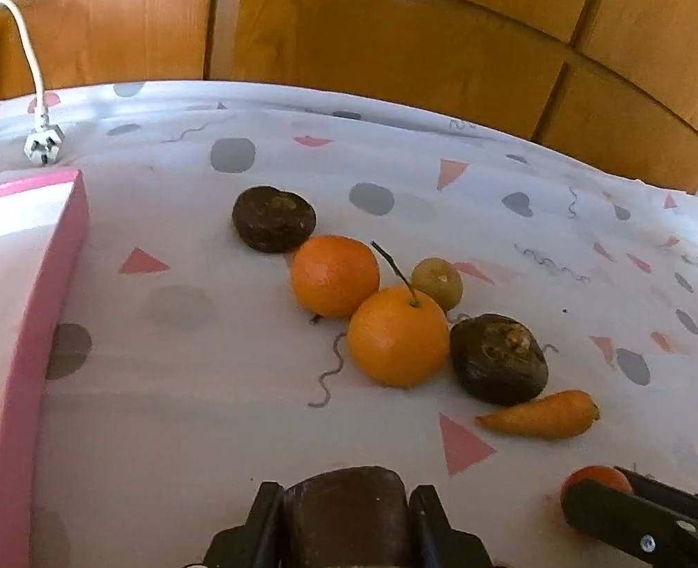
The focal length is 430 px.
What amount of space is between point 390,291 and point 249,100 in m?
0.305

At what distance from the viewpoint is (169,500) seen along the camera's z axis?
109mm

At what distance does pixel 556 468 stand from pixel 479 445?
3.8cm

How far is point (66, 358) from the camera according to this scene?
138mm

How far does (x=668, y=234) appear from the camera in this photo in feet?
1.313

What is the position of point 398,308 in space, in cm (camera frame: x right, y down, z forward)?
(1.8, 0.9, 15.8)

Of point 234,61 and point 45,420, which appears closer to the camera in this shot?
point 45,420

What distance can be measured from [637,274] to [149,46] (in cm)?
51.1

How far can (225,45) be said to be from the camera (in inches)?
14.54

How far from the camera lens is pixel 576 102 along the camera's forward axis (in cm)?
45.7

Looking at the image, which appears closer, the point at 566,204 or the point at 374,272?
the point at 374,272

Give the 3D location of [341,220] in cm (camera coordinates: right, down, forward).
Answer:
(-0.5, -3.9, 26.1)

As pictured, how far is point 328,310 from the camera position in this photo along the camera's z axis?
0.178 metres

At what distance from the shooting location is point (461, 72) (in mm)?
425

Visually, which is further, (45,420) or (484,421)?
(484,421)

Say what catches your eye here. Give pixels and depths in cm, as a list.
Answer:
- pink tray (33,342): 11.6 cm
- carrot (540,415): 15.7 cm
- small yellow-green fruit (437,281): 20.5 cm

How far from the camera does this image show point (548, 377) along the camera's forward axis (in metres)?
0.178

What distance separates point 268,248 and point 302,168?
97 millimetres
